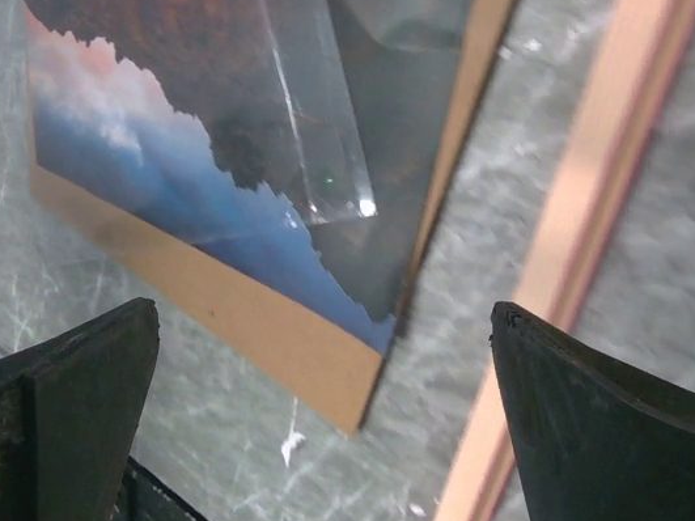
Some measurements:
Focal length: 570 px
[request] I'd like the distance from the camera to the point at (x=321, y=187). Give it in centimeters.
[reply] 26.4
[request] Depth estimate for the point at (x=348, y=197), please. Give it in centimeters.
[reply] 25.6
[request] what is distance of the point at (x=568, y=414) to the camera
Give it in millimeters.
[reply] 98
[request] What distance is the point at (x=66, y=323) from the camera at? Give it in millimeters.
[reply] 463
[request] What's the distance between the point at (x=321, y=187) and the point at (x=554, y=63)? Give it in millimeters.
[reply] 114
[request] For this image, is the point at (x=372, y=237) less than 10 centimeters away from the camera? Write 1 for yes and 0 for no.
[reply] 0
